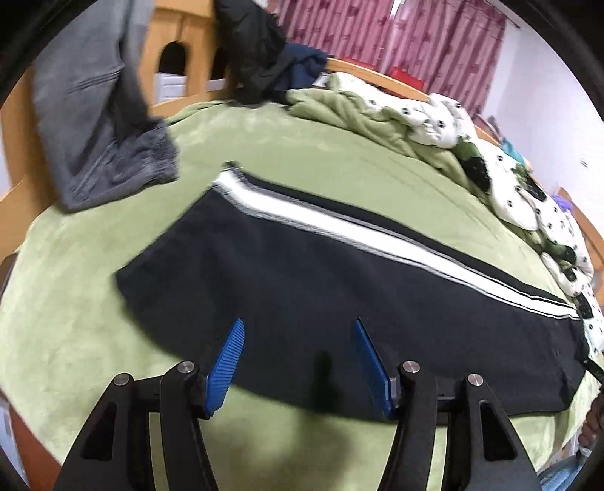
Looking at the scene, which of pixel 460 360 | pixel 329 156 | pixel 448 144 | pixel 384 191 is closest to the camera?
pixel 460 360

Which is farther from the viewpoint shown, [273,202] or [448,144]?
[448,144]

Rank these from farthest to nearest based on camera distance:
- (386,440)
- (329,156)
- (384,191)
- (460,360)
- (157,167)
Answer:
(329,156) → (384,191) → (157,167) → (460,360) → (386,440)

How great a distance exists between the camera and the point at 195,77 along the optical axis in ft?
1.459

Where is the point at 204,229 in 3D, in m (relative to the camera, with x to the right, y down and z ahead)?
(-0.086, -0.030, 0.199)

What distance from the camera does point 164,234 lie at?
183mm

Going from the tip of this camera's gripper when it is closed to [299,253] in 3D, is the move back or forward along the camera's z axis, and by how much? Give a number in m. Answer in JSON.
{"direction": "forward", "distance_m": 0.080}

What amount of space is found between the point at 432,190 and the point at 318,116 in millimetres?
421

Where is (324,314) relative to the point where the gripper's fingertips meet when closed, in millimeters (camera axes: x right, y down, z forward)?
(21, 6, 46)

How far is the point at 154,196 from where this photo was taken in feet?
0.760

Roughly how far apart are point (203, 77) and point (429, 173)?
729 millimetres

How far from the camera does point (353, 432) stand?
0.392ft

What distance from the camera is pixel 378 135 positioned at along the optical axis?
0.622 m

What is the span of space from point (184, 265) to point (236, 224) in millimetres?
66

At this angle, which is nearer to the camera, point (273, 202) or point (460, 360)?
point (460, 360)

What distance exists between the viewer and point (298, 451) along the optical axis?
10.5 cm

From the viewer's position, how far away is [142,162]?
25.3 cm

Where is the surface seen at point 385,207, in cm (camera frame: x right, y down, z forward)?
(13.6, -8.4, 33.9)

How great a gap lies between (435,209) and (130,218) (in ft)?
1.657

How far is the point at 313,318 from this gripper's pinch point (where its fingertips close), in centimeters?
4.4

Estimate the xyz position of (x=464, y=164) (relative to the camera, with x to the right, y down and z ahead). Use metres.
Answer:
(0.568, -0.332, 0.593)

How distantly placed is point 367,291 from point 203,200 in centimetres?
18.3

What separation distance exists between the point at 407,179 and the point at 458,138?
0.392m

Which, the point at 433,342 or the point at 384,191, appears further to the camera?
the point at 384,191

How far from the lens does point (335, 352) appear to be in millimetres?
157

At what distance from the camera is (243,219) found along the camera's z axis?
0.221 m

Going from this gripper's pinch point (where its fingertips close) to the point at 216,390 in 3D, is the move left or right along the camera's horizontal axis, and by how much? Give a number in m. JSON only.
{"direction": "left", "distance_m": 0.029}
